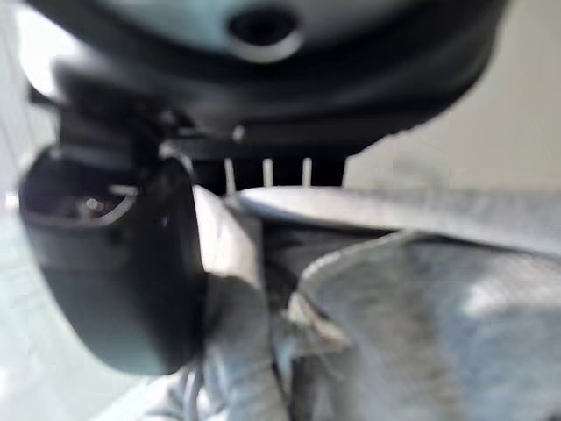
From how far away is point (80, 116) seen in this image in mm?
51

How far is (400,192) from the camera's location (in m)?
0.087

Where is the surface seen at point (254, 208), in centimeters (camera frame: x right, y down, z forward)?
(-1.0, -0.4, 10.1)

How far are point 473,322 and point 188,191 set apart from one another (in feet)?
0.295

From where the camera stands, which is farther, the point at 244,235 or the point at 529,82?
the point at 529,82

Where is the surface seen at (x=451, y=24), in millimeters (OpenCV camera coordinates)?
(30, -34, 45)

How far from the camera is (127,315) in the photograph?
2.58 inches

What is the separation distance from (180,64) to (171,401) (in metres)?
0.094

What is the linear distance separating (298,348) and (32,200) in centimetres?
7.3

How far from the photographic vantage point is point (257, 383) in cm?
7.5

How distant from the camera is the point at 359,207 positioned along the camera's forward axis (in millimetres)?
90

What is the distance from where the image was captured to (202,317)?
0.278 feet

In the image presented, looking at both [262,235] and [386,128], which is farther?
[262,235]

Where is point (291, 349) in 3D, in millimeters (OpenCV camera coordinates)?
(3, 39, 79)

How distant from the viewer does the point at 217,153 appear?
8.0cm

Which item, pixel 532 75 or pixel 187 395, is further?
pixel 532 75

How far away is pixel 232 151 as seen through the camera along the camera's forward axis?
81mm

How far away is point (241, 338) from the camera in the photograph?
78 mm

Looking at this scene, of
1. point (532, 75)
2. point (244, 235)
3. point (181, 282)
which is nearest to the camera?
point (181, 282)

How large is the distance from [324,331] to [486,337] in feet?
0.153

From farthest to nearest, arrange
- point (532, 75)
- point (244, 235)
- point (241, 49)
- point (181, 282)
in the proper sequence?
point (532, 75) → point (244, 235) → point (181, 282) → point (241, 49)

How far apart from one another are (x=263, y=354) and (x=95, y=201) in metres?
0.059

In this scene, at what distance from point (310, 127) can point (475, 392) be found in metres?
0.087
